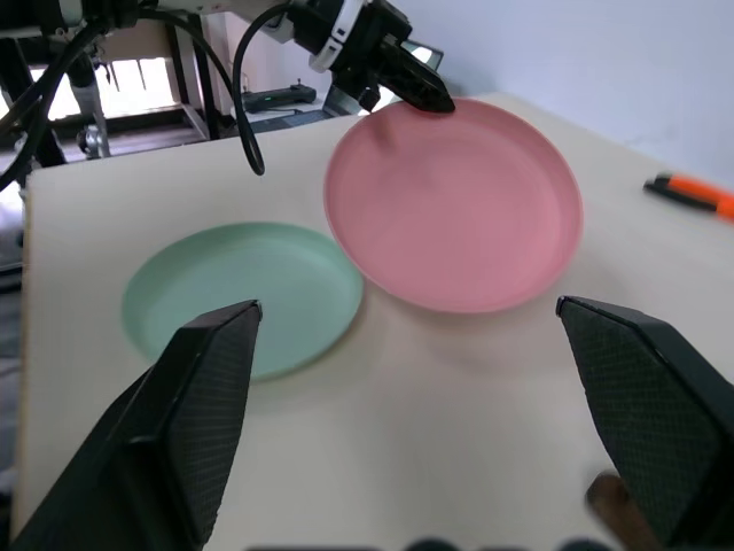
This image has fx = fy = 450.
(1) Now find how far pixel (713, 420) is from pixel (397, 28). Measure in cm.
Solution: 33.0 cm
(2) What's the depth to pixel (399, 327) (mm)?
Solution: 348 mm
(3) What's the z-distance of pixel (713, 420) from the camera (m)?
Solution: 0.061 m
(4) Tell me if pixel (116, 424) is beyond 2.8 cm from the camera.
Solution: Yes
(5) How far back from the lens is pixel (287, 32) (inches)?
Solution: 12.8 in
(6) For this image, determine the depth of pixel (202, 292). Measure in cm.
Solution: 36.5 cm
